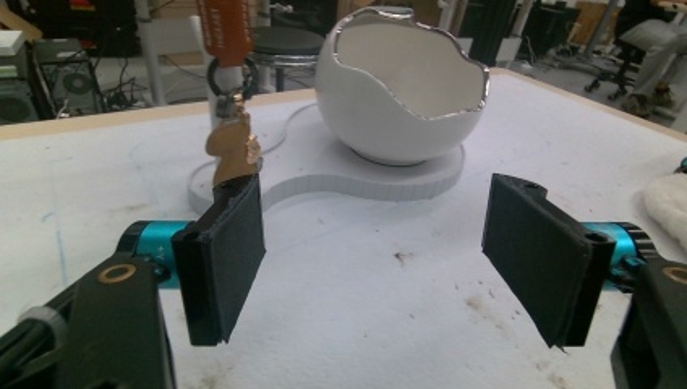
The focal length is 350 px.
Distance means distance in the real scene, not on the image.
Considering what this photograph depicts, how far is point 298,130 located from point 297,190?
0.083m

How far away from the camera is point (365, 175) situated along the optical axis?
27.6 cm

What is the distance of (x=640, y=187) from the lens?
0.346 metres

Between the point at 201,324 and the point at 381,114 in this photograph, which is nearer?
the point at 201,324

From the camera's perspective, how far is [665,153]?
0.422 m

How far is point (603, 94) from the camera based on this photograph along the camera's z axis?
294.9 cm

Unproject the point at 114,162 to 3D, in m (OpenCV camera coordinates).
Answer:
(-0.178, -0.025, 0.271)

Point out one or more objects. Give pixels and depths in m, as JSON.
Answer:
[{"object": "white broken-egg-shaped bowl", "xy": [404, 86], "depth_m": 0.333}]

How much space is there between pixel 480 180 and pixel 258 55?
862 millimetres

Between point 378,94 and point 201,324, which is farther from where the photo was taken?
point 378,94

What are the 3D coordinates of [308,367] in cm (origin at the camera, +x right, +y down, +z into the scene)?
(-1.6, 8.0, 16.2)

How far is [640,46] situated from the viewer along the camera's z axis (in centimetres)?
257.0

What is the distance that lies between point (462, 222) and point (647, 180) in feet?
0.801

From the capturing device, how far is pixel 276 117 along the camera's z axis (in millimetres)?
351

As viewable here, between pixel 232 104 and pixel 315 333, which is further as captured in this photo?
pixel 232 104

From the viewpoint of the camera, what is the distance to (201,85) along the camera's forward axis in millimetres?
2045

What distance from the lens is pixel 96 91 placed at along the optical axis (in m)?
1.345

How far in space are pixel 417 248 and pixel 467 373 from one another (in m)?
0.084
